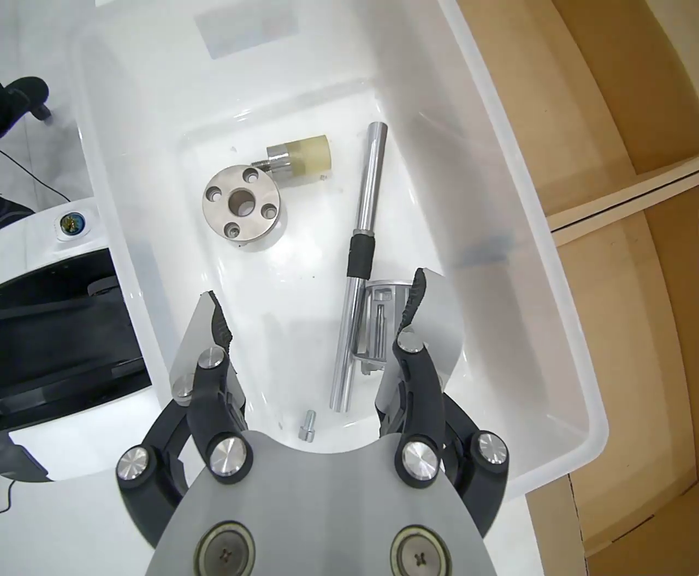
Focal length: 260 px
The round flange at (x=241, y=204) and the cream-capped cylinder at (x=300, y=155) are 57 millimeters apart.
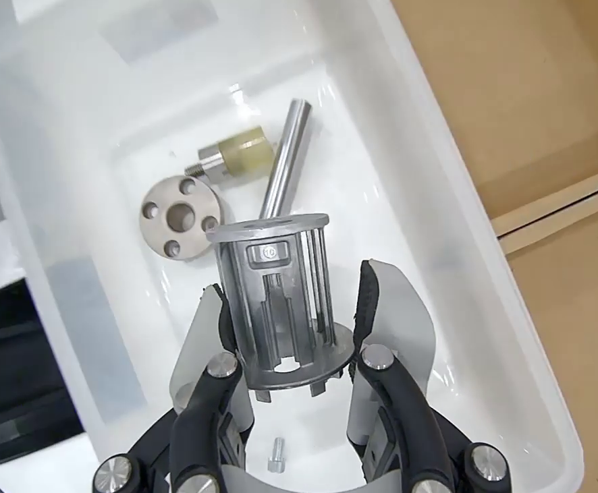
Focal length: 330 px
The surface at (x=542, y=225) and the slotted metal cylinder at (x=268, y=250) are 139 millimeters apart.
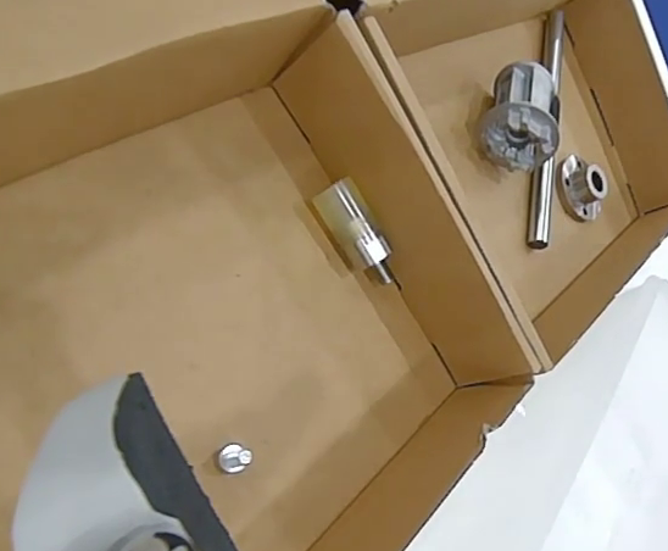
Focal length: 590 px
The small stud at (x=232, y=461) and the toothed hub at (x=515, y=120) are 287 millimeters apart.
